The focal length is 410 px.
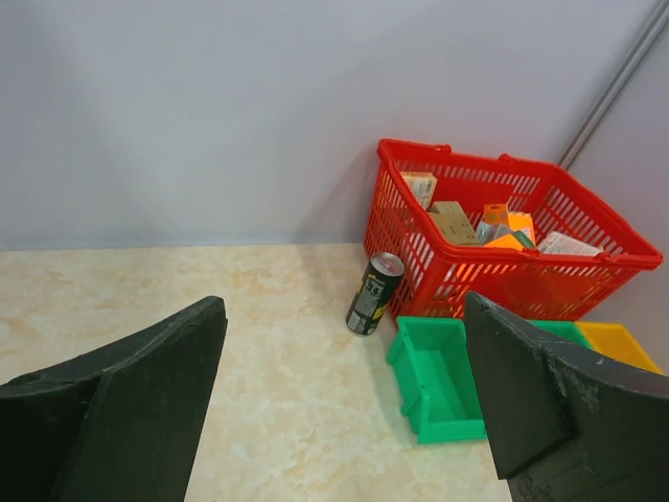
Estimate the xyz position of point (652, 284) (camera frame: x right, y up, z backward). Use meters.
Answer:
(0.627, -0.067, -0.809)

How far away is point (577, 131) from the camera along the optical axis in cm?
91.6

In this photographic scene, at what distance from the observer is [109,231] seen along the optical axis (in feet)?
2.313

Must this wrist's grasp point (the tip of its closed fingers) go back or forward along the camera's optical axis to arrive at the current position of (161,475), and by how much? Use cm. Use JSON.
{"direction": "back", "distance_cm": 5.1}

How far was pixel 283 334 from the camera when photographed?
0.666 metres

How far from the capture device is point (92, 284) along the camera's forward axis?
2.109 ft

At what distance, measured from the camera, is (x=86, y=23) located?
505 mm

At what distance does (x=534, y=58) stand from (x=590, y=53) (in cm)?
13.4

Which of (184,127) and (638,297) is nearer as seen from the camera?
(184,127)

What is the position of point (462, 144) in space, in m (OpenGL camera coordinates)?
(0.253, 0.221, -0.842)

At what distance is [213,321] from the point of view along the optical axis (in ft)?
0.443

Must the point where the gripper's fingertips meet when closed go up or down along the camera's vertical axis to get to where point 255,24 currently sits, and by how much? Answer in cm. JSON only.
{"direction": "up", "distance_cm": 33.8}

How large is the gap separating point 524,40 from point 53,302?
0.891 metres

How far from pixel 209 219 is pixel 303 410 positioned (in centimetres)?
38.8

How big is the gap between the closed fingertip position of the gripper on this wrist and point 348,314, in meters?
0.559

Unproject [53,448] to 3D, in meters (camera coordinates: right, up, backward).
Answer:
(-0.045, -0.031, -0.063)

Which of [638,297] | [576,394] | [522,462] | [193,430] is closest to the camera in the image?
[576,394]

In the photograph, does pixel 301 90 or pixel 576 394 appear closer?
pixel 576 394

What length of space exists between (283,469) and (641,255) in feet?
2.128

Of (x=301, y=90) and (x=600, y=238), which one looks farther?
(x=600, y=238)

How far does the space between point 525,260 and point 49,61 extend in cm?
69.4

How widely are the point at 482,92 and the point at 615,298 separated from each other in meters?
0.530

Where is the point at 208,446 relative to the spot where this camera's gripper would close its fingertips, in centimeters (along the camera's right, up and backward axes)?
(-16.5, -22.4, -35.8)

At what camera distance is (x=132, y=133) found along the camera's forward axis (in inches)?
24.03

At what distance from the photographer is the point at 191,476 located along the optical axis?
47.7 centimetres

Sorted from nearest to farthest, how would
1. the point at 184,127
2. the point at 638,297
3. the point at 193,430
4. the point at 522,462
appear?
1. the point at 522,462
2. the point at 193,430
3. the point at 184,127
4. the point at 638,297

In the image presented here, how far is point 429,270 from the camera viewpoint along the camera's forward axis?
594mm
